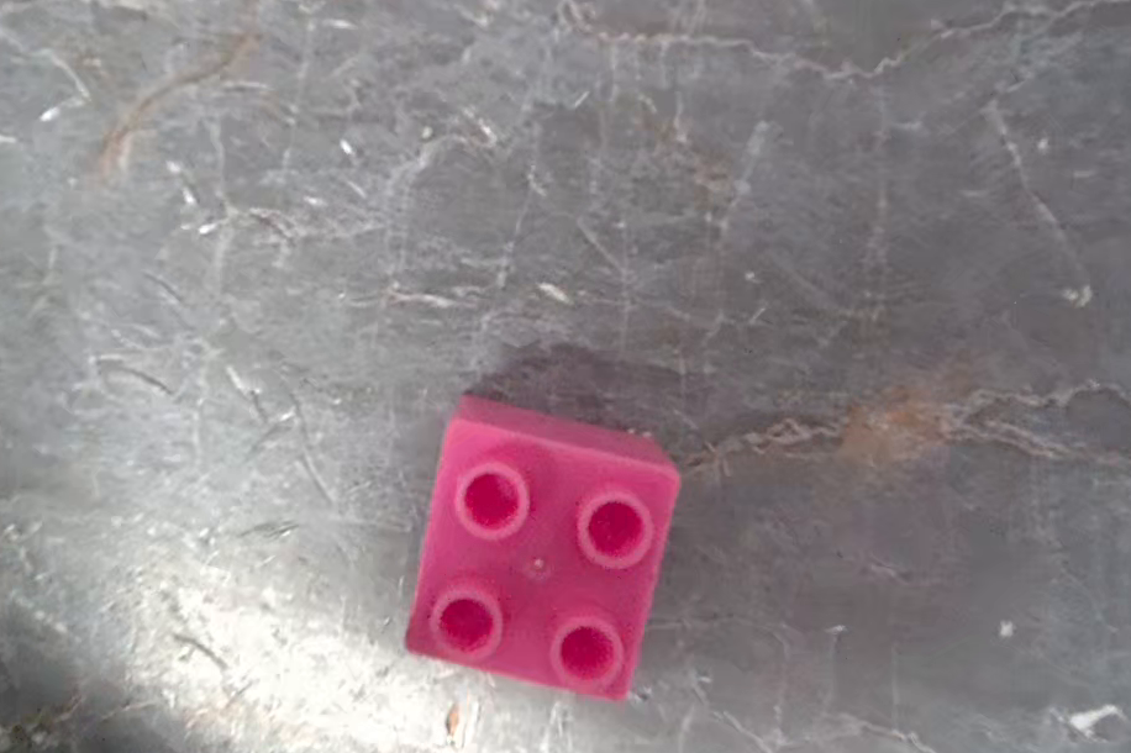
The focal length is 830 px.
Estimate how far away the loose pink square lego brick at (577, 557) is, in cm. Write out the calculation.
Actual span ≈ 3.2 cm
Edges: (427, 521), (659, 577)
Apparent span = √((659 − 427)² + (577 − 521)²) = 239 px
Depth = focal length × actual span ÷ apparent span = 830 × 3.2 ÷ 239 = 11.1 cm
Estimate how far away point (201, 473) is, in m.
0.132
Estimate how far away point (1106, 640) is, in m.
0.128
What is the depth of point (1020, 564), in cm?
12.7
